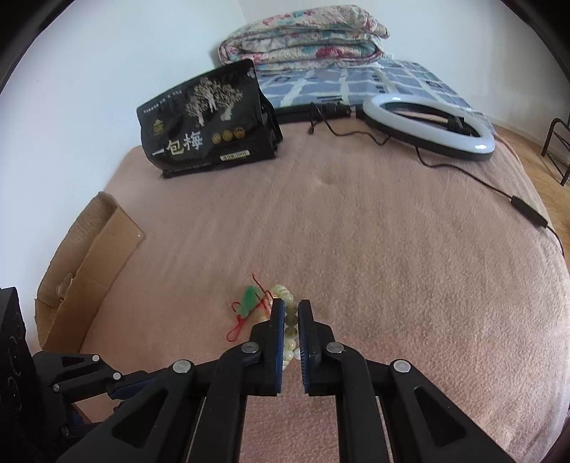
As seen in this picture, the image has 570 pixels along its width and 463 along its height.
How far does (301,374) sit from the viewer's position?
0.458 feet

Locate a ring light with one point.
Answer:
(428, 125)

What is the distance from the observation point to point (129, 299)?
0.213 meters

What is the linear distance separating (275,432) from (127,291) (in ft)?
0.764

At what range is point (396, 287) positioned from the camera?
0.160m

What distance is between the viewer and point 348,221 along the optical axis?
210mm

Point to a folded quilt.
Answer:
(303, 36)

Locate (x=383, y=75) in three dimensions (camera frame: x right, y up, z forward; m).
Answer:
(0.355, 0.621, 0.555)

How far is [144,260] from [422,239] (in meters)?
0.321

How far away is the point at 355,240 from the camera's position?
0.194 m

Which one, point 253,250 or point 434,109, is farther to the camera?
point 434,109

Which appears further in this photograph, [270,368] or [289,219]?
[289,219]

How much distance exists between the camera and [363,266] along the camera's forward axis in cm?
17.8

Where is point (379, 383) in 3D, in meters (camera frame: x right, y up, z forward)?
(0.033, -0.048, 0.062)

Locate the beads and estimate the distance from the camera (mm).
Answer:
[290, 321], 121 mm

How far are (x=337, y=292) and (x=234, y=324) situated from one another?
0.294 ft

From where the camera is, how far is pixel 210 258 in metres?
0.220

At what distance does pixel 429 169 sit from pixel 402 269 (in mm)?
161

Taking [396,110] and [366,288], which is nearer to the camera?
[366,288]

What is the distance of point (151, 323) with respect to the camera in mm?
188
